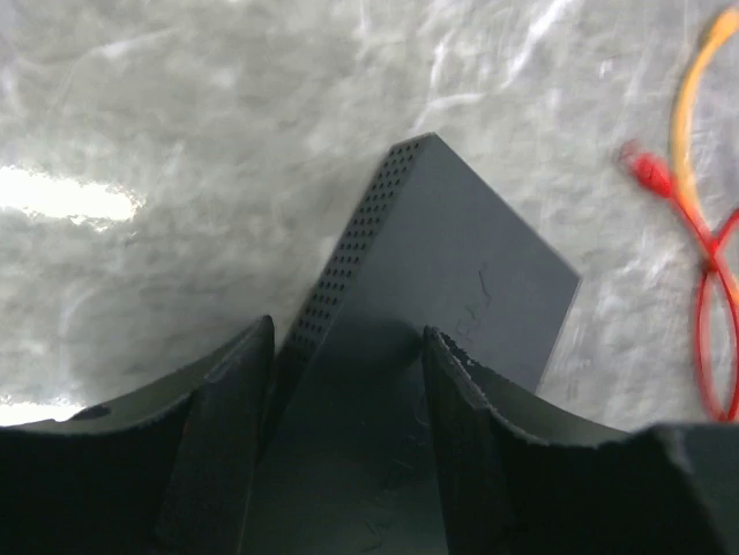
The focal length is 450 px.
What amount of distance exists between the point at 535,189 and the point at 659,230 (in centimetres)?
11.0

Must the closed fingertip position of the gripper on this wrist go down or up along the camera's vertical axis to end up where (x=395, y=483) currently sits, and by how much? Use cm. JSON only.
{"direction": "down", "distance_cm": 5.1}

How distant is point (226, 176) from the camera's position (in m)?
0.15

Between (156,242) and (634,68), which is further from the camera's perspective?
(634,68)

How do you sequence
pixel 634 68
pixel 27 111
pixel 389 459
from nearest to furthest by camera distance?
1. pixel 27 111
2. pixel 389 459
3. pixel 634 68

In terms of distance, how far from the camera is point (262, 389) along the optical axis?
0.13 meters

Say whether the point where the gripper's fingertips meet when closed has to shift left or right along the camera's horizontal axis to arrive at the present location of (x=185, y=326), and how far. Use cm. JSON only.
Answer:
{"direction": "left", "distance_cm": 5.2}

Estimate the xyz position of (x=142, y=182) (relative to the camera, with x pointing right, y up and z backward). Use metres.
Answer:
(-0.068, 0.030, -0.136)

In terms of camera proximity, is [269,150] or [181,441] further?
[269,150]

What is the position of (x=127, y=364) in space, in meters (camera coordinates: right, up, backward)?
(-0.072, -0.025, -0.135)

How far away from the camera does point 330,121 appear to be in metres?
0.17

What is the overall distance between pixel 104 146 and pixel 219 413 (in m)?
0.09

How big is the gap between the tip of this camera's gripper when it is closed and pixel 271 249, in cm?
4.0

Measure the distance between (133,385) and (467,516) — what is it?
104mm

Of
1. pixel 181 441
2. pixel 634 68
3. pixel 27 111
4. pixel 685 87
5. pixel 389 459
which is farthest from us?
pixel 685 87

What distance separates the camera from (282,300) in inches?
6.22

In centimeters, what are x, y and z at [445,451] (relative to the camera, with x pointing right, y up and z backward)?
(1.9, -4.2, -11.2)

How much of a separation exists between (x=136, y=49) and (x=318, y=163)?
0.07 meters

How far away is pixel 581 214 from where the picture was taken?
0.23 metres

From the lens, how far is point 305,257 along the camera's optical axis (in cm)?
16.2

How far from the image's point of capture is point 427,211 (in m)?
0.15

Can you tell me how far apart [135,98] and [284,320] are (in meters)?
0.08

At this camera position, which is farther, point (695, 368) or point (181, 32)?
point (695, 368)

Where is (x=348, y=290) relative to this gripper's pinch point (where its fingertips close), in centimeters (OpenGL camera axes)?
(0.0, 1.4, 0.9)

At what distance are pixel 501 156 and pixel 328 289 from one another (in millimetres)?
109

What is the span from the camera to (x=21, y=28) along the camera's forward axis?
0.396ft

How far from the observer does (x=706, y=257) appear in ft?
0.97
